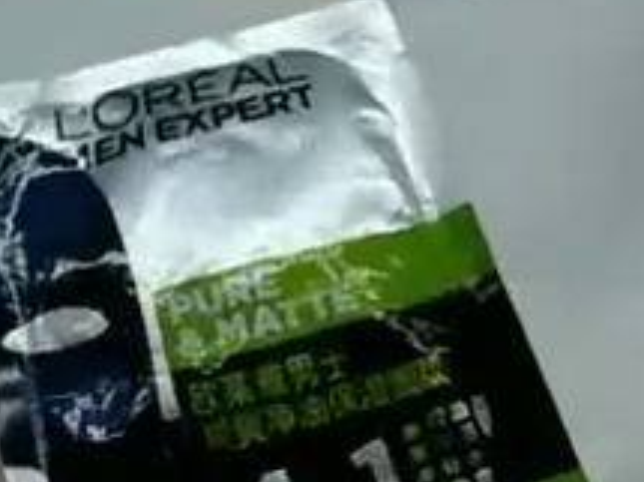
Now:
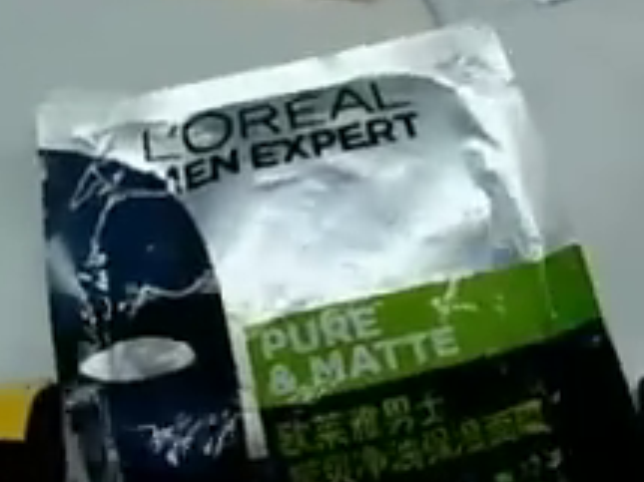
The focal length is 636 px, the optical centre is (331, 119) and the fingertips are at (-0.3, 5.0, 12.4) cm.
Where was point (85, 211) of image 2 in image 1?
[2, 189]
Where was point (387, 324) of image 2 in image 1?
[287, 284]
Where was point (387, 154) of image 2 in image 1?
[283, 124]
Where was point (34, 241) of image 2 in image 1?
out of view
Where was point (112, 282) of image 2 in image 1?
[29, 257]
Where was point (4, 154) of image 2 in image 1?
out of view
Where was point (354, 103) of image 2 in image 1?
[253, 78]
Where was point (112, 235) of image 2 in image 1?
[27, 211]
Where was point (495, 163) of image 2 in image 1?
[387, 130]
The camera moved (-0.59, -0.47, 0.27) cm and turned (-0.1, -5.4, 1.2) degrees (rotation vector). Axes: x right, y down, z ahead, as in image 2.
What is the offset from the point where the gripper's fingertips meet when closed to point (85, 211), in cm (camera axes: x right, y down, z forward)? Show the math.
Same point in image 1: (2, 189)
Lens distortion: too large to triangulate
Depth ≈ 14.1 cm
Right of the camera ≈ -5.8 cm
Down from the camera ≈ 2.2 cm
From the fingertips = (right, down, depth) − fingertips = (-5.8, 2.2, 14.1) − (-0.3, 5.0, 12.4) = (-5.5, -2.8, 1.7) cm
Would closing now pinch that exact spot? no
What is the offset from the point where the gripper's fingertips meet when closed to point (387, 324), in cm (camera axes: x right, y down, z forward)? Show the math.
Same point in image 1: (287, 284)
Lens distortion: too large to triangulate
Depth ≈ 12.6 cm
Right of the camera = (x − centre x) × depth ÷ focal length = (387 − 331) × 12.6 ÷ 636 = 1.1 cm
Down from the camera = (y − centre y) × depth ÷ focal length = (324 − 119) × 12.6 ÷ 636 = 4.1 cm
From the fingertips = (right, down, depth) − fingertips = (1.1, 4.1, 12.6) − (-0.3, 5.0, 12.4) = (1.4, -0.9, 0.2) cm
Would closing now pinch that exact spot? yes
